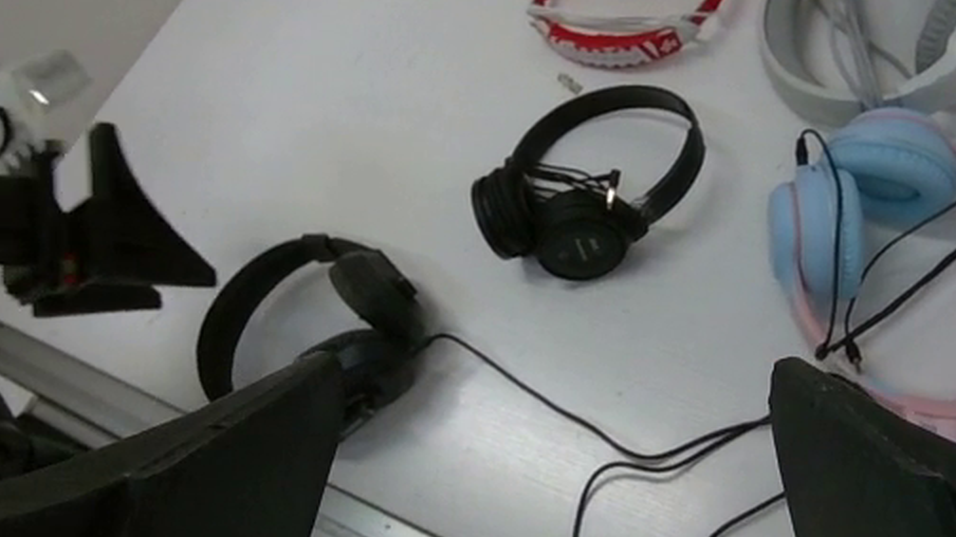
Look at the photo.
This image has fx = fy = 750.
When the padded headband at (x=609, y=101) is pulled away from the ear cup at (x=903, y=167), which side of the padded headband goes last, left or right?
Answer: right
For a close-range photo scan at the same distance, which of the ear cup or the headphones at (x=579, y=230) would take fewer shots to cover completely?
Answer: the ear cup
If the camera image were flipped horizontally, on which side of the headphones would the ear cup appear, left or right?
Answer: left
